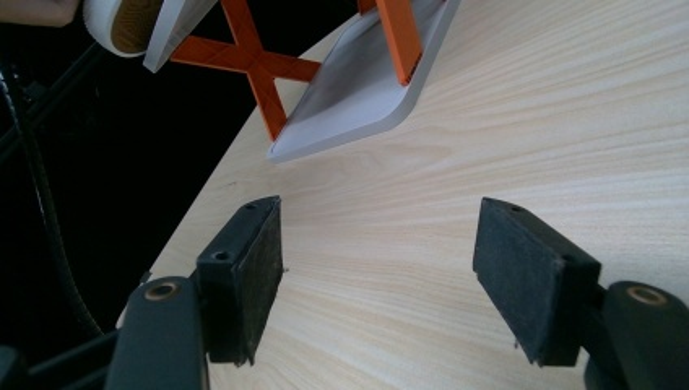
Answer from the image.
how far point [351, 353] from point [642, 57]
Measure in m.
about 0.190 metres

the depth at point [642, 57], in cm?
about 15.3 centimetres

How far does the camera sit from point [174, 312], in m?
about 0.060 metres

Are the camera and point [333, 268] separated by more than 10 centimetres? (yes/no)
yes

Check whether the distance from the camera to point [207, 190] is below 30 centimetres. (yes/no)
no

